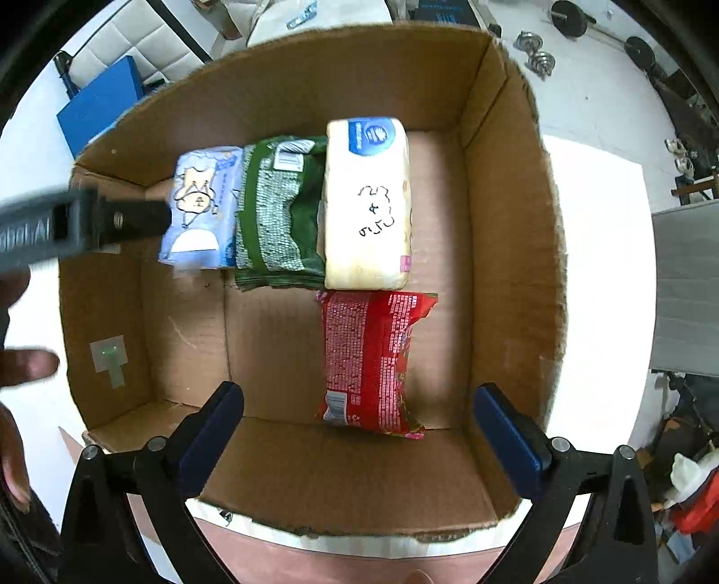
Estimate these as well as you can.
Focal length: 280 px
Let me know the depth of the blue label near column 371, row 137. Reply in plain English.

Measured from the camera, the blue label near column 371, row 137 is 5.1 inches away.

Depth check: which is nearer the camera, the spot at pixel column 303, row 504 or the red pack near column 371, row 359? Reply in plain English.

Between the spot at pixel column 303, row 504 and the red pack near column 371, row 359, the one that comes first in depth is the spot at pixel column 303, row 504.

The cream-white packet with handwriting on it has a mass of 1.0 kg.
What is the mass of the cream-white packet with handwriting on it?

1.0 kg

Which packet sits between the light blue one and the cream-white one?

The dark green packet

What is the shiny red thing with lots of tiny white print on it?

It is a sealed plastic packet with a barcode near one corner.

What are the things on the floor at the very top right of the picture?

They look like weights, including a barbell and some dumbbells.

